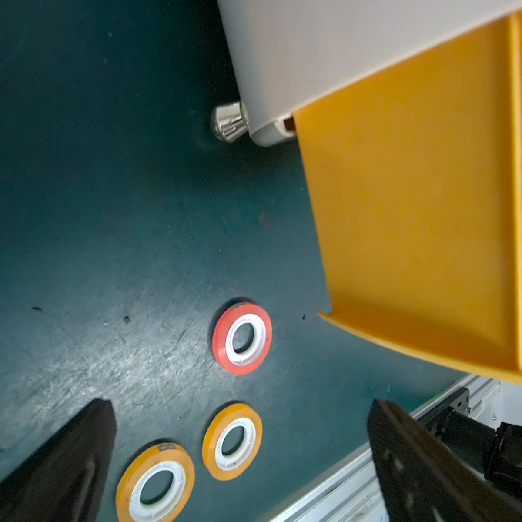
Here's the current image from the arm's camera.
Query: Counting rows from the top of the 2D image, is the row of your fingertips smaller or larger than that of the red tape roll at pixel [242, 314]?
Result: The row number is larger for the fingertips.
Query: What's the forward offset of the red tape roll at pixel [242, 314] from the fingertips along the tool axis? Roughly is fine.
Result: 12 centimeters or so.
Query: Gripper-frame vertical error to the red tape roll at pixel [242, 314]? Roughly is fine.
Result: Move the gripper 6 centimeters down.
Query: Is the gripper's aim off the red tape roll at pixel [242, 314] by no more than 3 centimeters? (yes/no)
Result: No.
